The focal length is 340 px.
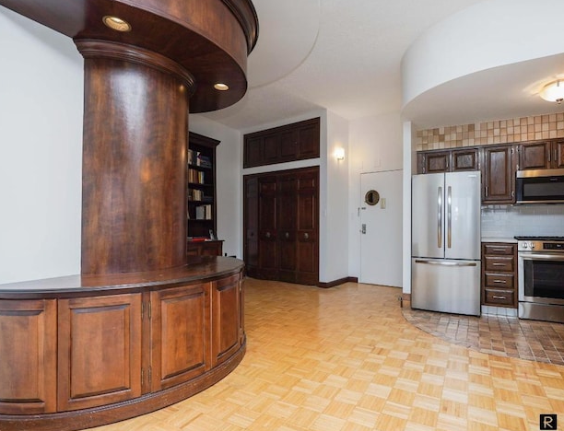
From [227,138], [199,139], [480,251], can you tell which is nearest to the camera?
[480,251]

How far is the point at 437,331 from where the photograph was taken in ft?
11.9

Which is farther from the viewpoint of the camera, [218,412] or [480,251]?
[480,251]

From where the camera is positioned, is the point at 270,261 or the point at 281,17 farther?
the point at 270,261

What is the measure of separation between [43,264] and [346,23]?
332cm

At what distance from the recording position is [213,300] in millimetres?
2430

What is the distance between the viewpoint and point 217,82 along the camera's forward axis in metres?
2.92

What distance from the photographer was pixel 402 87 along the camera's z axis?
416cm

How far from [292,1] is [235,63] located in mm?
842

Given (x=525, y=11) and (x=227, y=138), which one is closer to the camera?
(x=525, y=11)

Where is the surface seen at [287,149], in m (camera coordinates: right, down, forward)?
(0.10, -1.25, 6.45)

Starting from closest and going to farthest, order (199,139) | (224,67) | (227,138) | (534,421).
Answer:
(534,421) → (224,67) → (199,139) → (227,138)

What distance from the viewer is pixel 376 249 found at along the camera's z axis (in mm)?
6180

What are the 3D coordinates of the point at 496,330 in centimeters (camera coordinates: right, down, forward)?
(235, 126, 371)

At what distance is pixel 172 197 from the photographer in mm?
2626

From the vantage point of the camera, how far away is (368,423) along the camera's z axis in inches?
77.2

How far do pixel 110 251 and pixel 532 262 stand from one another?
458cm

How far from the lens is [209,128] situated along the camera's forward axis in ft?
21.7

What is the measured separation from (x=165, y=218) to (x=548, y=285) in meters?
4.38

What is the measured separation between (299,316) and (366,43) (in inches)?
127

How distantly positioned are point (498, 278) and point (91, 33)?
4.88m

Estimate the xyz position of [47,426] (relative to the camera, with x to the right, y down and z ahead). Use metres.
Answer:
(-1.28, 1.16, 1.85)

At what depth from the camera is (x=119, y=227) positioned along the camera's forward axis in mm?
2357
